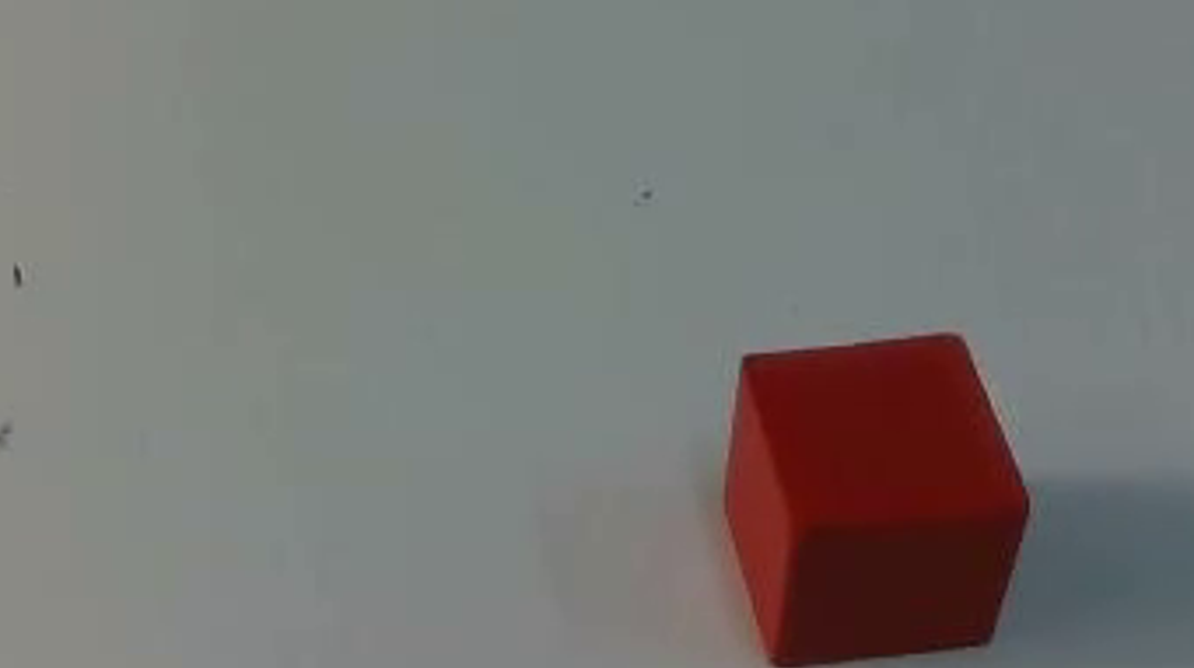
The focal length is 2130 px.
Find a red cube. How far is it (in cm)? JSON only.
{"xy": [880, 498], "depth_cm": 42.8}
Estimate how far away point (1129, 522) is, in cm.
48.7
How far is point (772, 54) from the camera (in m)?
0.600
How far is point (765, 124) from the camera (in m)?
0.581
